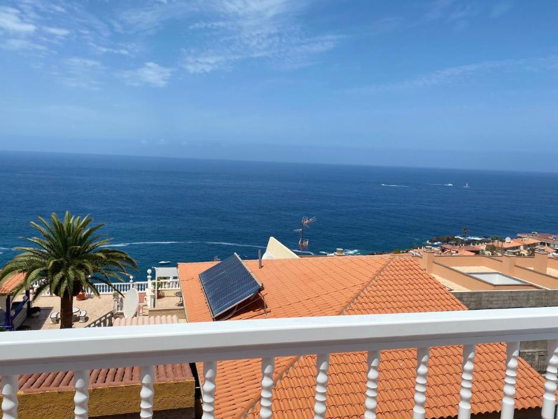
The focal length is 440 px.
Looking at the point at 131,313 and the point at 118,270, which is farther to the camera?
the point at 118,270

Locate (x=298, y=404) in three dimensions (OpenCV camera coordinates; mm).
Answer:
(268, 2751, 6284)

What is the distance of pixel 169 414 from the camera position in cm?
617

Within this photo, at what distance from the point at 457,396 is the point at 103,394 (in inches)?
195

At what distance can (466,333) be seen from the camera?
1.82 meters

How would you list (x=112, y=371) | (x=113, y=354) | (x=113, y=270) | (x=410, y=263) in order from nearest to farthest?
(x=113, y=354) < (x=112, y=371) < (x=410, y=263) < (x=113, y=270)

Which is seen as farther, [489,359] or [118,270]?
[118,270]

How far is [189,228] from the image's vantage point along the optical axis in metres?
78.2

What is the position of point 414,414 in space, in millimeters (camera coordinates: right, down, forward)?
(596, 904, 1970)

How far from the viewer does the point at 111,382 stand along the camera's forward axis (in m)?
5.20

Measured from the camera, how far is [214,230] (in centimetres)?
7673

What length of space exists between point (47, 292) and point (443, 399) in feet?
67.4

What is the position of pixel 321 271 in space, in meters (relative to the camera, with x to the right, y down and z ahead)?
(1.17, 1.72, 12.31)

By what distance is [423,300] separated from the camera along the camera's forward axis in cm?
958

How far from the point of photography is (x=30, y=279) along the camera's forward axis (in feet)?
49.0

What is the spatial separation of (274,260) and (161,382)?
30.7 ft

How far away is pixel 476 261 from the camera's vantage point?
75.7 ft

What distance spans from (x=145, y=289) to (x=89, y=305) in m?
2.69

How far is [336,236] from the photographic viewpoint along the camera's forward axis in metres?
78.5

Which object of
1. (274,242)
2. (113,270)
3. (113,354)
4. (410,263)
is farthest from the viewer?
(274,242)

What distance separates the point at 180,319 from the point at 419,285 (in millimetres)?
8305

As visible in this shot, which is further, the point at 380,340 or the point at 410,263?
the point at 410,263

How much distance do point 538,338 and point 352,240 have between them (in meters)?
74.4
